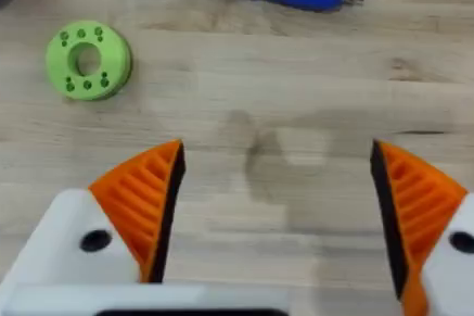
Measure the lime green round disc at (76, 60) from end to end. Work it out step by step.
Physical size ≈ 9.2 cm
Endpoints: (46, 60), (130, 60)
Size in the image = 130 − 46 = 84 px
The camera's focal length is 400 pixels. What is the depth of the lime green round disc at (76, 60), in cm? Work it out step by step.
Depth = focal length × physical size / size in the image = 400 × 9.2 / 84 = 43.8 cm
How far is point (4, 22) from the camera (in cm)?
45.9
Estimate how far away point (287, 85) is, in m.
0.459
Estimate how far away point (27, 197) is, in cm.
45.6
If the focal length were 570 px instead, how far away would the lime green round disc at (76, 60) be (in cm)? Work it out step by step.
Depth = focal length × physical size / size in the image = 570 × 9.2 / 84 = 62.4 cm
